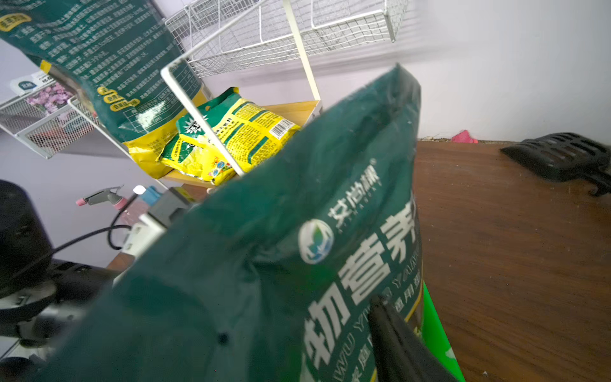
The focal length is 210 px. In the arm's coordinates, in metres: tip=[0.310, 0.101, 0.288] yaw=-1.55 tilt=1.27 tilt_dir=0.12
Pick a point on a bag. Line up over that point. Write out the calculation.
Bag: at (107, 45)
Going straight down, the gripper lands at: (374, 380)
Gap right in the picture ≈ -0.237 m
Gap up in the picture ≈ 0.280 m
Picture right, in the arm's axes = (cos(yaw), sin(yaw)) = (cos(-1.55), sin(-1.55)) = (0.021, -1.000)
Picture up, in the arm's axes = (-sin(yaw), cos(yaw)) = (1.000, 0.021)
Move = gap right × picture right + gap up × picture up = -0.237 × (0.021, -1.000) + 0.280 × (1.000, 0.021) = (0.275, 0.243) m
Goal = tip + move = (0.310, 0.101) + (0.275, 0.243) = (0.585, 0.344) m
Distance to move = √(0.275² + 0.243²) = 0.367 m
Already lined up (within 0.02 m)? 0.367 ≥ 0.02, so no
